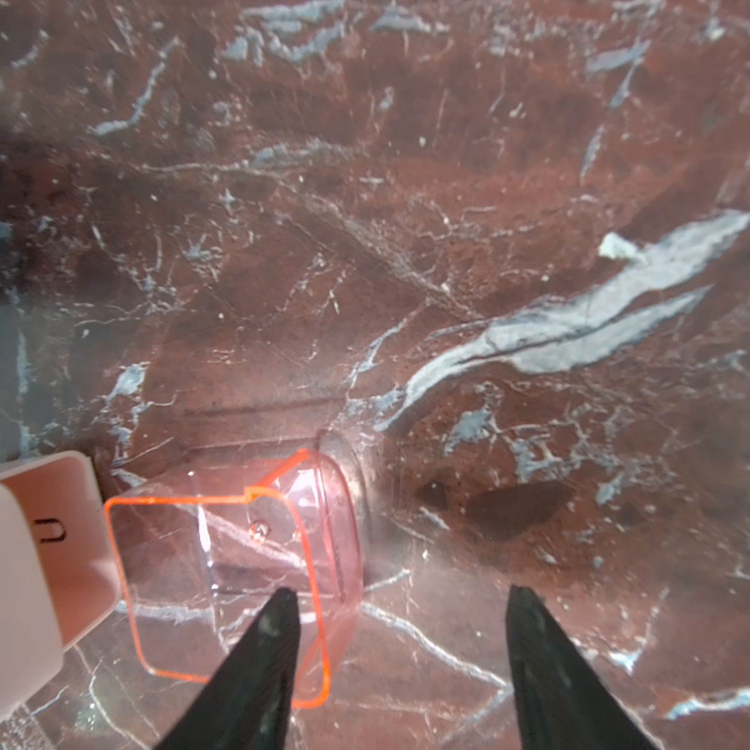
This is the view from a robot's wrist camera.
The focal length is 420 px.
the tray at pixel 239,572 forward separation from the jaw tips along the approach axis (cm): 3.7
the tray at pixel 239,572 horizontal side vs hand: left
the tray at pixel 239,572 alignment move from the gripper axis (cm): left by 5.6; down by 3.4
